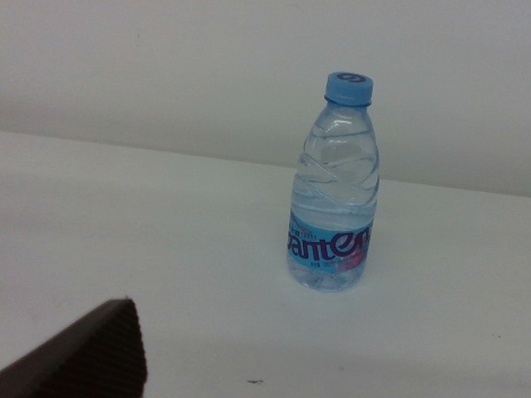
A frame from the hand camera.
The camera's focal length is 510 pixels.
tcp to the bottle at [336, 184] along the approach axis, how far about 22.9 cm
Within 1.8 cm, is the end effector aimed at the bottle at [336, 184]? no
